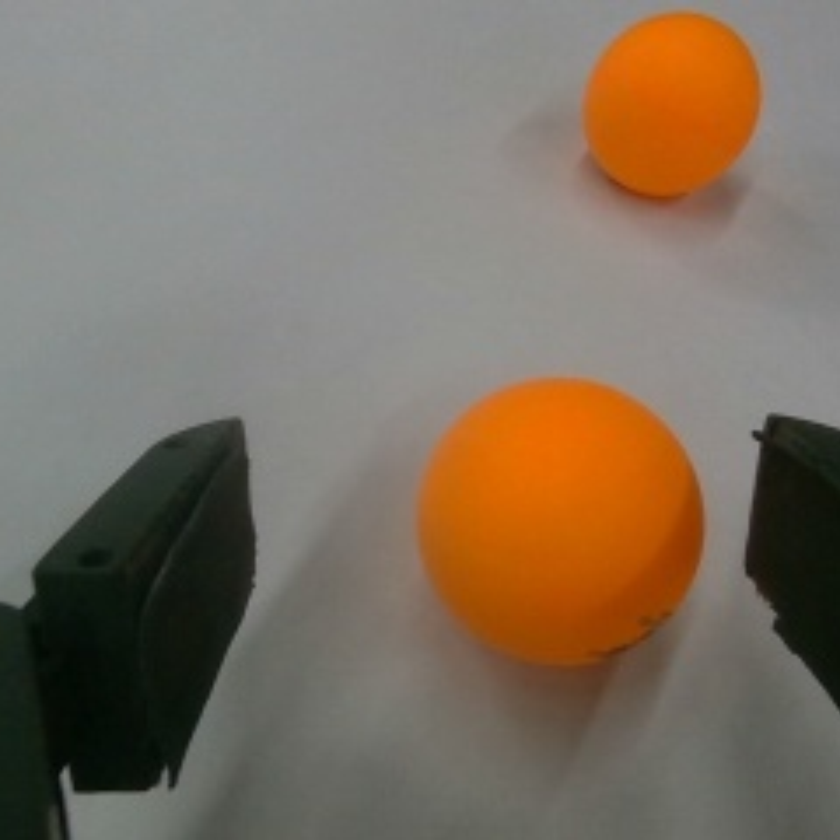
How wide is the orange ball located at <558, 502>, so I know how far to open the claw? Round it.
approximately 4 centimetres

